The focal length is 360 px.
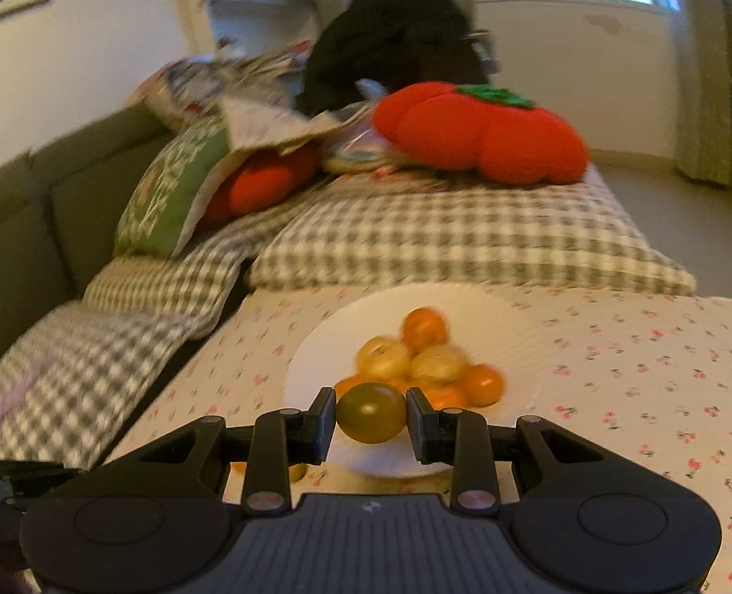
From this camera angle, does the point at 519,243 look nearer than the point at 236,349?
Yes

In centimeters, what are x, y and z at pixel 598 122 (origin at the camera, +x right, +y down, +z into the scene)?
(138.3, -107.2, 162.6)

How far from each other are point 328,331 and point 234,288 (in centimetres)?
23.4

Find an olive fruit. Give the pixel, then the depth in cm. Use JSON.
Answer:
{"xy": [372, 412], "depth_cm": 13.0}

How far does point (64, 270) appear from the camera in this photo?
0.64m

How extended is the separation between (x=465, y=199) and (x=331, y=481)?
387mm

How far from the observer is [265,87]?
0.96 metres

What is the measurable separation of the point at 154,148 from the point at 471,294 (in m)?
0.98

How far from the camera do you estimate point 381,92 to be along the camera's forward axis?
0.65m

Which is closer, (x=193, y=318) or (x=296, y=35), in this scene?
(x=193, y=318)

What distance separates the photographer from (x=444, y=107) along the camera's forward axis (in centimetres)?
46.0

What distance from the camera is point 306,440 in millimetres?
95

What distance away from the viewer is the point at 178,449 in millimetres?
74

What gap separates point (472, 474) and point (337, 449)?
18.7 cm

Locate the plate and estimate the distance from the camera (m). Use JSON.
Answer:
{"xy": [517, 333], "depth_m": 0.279}

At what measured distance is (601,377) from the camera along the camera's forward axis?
26.4cm

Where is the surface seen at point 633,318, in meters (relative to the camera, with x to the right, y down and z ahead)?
(0.284, 0.019, 0.302)

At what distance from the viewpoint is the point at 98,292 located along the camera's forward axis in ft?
2.12

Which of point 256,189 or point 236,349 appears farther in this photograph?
point 256,189
